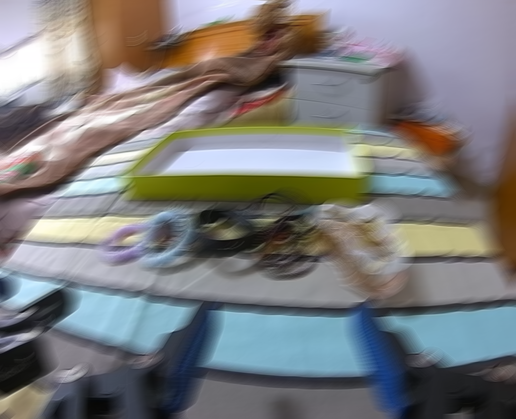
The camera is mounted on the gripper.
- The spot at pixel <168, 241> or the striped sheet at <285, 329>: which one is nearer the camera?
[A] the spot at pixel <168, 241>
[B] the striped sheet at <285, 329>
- [B] the striped sheet at <285, 329>
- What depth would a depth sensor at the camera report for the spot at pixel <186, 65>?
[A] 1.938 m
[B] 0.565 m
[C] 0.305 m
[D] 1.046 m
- [A] 1.938 m
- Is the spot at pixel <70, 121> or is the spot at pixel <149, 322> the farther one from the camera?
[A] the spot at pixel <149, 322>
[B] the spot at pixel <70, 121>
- [B] the spot at pixel <70, 121>
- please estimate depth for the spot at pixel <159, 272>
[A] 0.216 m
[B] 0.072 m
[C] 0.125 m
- [A] 0.216 m
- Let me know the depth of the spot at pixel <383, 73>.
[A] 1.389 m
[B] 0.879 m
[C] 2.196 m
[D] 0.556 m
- [B] 0.879 m
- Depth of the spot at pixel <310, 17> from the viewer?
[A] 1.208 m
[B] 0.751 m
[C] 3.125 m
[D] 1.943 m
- [A] 1.208 m
